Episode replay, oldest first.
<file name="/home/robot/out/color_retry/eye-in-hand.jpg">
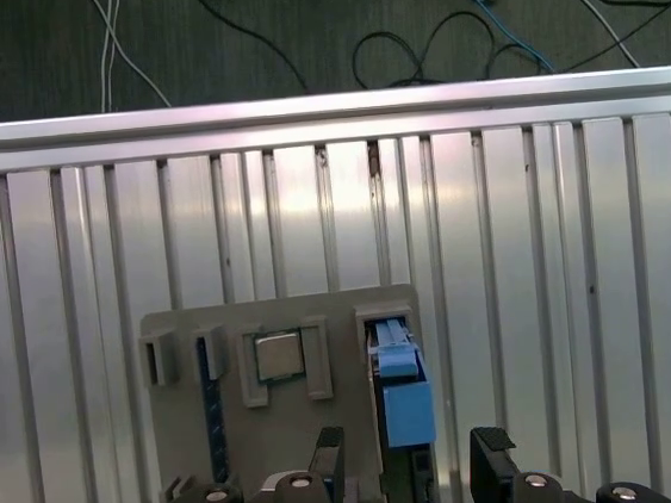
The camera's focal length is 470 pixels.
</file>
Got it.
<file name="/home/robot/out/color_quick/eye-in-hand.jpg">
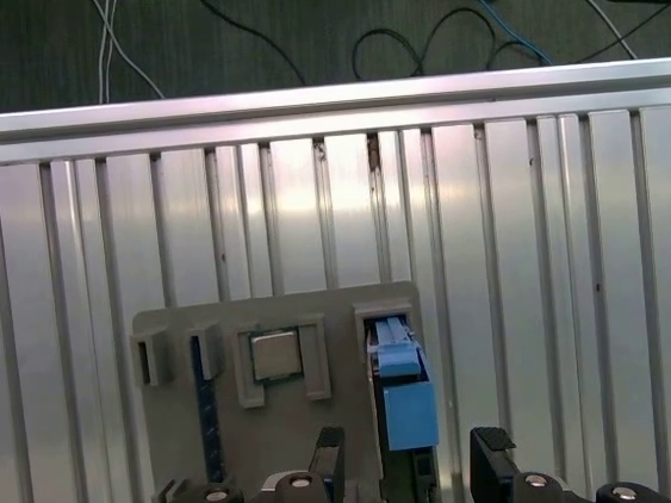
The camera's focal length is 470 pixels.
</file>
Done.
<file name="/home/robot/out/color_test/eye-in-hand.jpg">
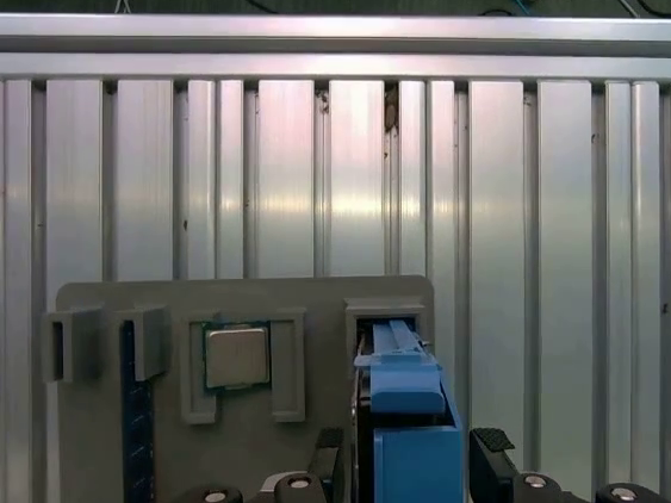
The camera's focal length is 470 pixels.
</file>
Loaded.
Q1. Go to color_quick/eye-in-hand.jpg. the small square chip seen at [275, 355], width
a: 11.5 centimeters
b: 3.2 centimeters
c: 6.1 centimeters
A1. b: 3.2 centimeters

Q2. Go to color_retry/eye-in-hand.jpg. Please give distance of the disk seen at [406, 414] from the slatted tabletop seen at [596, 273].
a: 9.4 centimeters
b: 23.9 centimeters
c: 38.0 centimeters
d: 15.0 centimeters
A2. b: 23.9 centimeters

